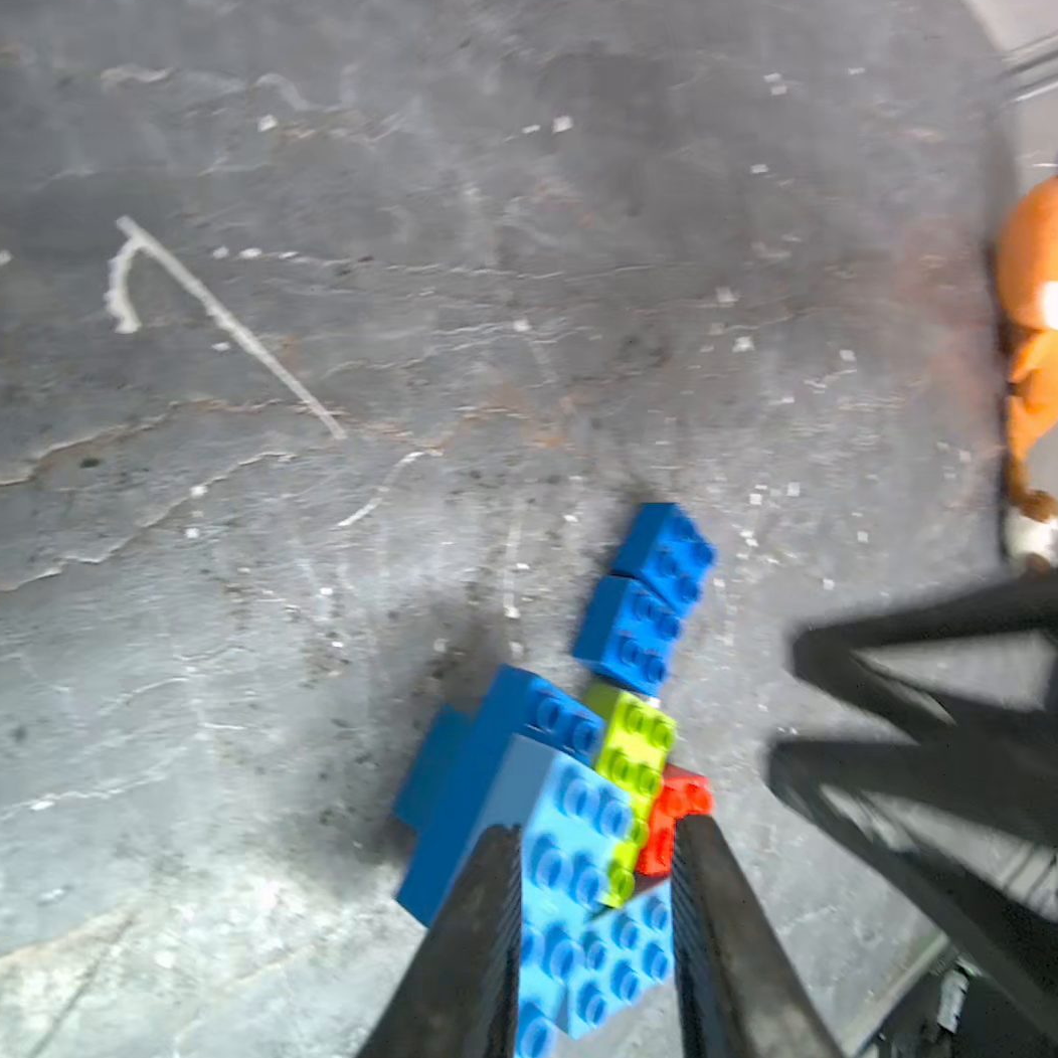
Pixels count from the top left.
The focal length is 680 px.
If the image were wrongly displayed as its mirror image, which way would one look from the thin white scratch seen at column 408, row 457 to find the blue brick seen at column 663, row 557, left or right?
left
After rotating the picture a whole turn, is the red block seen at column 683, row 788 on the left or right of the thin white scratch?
right
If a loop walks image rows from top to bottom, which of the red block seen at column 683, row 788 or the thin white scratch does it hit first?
the thin white scratch
